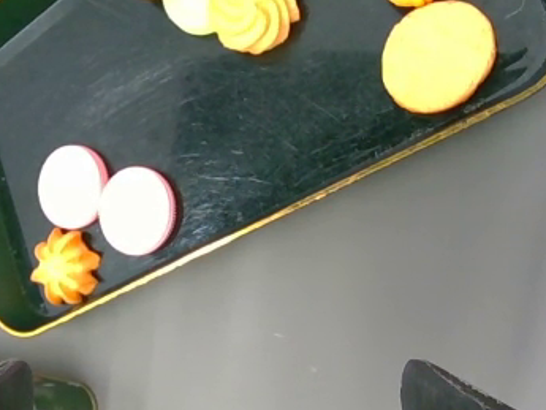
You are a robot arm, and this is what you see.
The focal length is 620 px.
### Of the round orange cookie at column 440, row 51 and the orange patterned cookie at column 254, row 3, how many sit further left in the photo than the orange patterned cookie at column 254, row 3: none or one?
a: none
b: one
a

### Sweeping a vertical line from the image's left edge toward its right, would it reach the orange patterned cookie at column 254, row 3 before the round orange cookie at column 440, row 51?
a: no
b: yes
b

